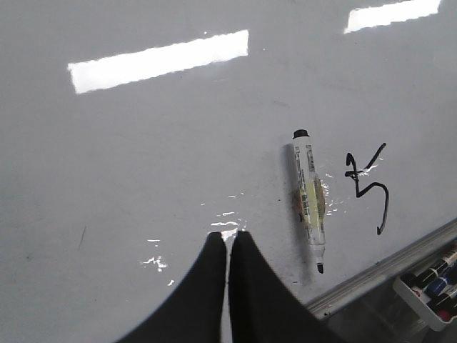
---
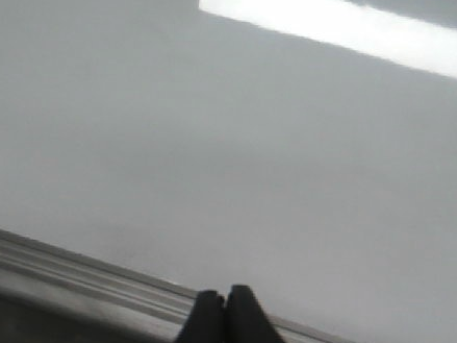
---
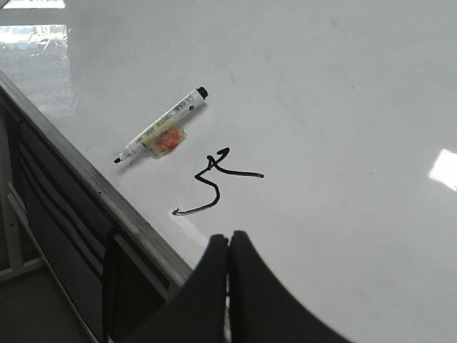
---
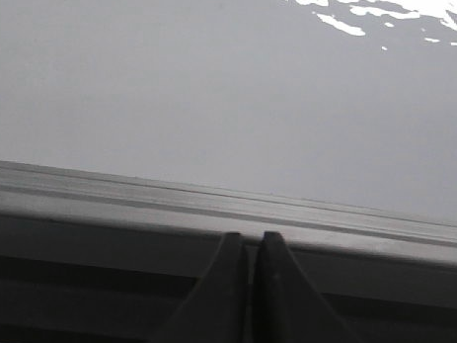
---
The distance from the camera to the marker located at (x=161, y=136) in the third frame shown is 39.6 centimetres.
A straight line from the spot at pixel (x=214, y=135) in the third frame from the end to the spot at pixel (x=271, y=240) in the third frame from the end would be 4.0 centimetres long.
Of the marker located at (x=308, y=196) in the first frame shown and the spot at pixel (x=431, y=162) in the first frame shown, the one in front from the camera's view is the marker located at (x=308, y=196) in the first frame shown.
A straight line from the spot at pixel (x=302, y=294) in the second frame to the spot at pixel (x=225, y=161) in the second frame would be 5.1 centimetres long.
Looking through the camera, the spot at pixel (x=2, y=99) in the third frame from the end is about 17.3 centimetres away.
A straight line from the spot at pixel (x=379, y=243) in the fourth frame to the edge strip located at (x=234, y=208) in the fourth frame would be 6.1 centimetres long.
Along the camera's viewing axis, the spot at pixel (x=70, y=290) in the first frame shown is 26.2 centimetres out.
